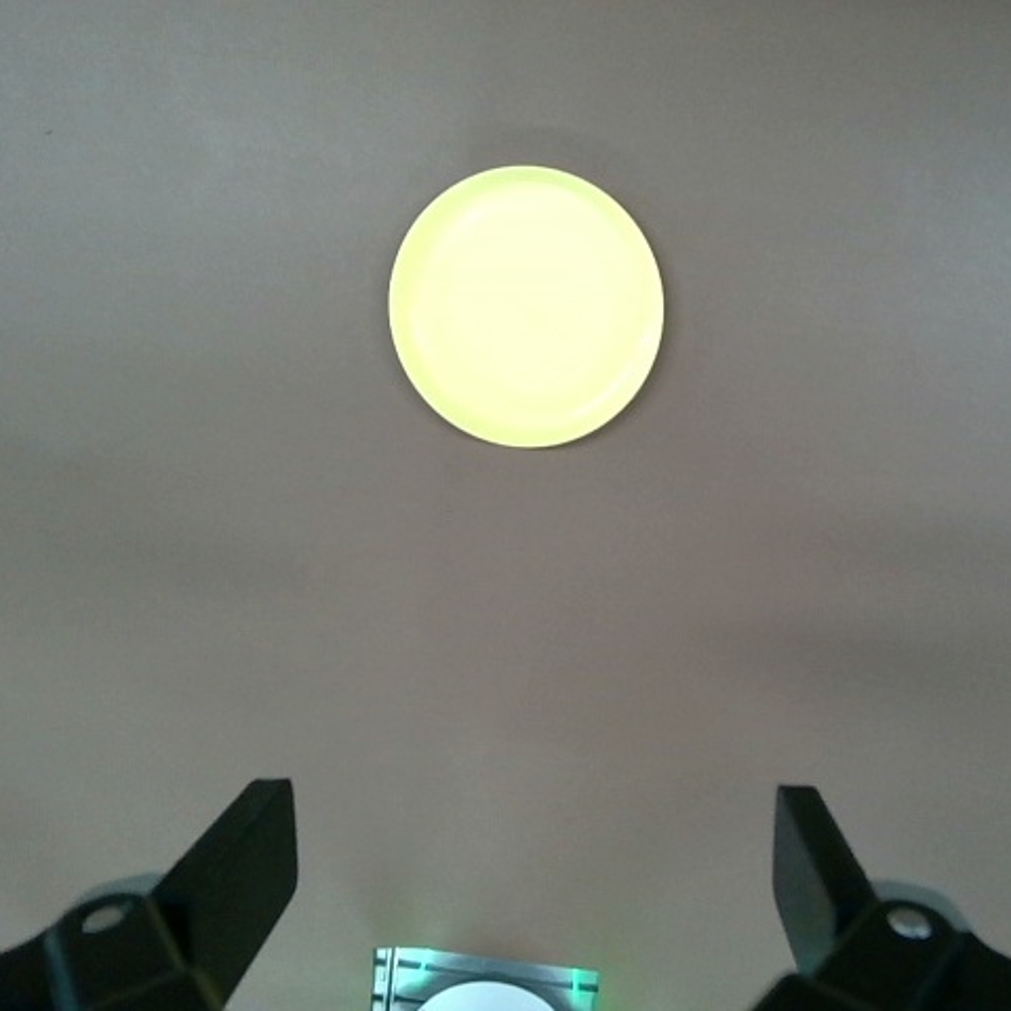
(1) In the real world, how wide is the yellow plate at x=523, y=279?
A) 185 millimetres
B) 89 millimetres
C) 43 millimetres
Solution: A
